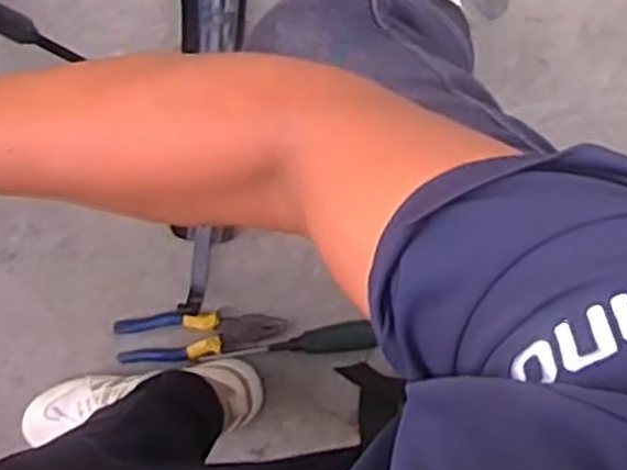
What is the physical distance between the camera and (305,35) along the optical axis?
44.8cm

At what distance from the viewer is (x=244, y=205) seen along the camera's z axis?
0.39 metres

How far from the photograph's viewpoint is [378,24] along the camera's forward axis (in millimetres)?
460

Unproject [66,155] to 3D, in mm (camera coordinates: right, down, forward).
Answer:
(-112, -36, 379)

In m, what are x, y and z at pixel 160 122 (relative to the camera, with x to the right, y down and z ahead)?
(-0.067, -0.049, 0.366)

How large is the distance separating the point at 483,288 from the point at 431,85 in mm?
226

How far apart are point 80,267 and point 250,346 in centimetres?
21.8

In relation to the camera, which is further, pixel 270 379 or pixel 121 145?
pixel 270 379

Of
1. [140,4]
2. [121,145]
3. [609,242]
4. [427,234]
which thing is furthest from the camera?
[140,4]

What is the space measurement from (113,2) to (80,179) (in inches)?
24.48

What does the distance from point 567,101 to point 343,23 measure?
0.53 metres

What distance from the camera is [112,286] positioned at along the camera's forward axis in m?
0.97

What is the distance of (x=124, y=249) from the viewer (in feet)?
3.17

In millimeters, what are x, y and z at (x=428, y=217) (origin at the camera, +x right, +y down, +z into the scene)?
(38, -6, 281)

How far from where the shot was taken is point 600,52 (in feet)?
2.98

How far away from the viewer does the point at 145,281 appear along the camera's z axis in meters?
0.96

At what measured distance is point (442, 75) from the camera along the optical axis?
462 millimetres

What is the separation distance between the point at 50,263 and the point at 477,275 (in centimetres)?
80.5

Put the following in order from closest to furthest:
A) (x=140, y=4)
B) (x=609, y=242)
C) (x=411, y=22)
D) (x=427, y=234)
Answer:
1. (x=609, y=242)
2. (x=427, y=234)
3. (x=411, y=22)
4. (x=140, y=4)

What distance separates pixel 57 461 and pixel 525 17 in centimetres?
67.3

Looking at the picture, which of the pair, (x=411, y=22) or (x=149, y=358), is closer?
(x=411, y=22)

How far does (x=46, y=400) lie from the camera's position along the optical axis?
958 millimetres

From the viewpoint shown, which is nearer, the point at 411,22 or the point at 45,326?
the point at 411,22
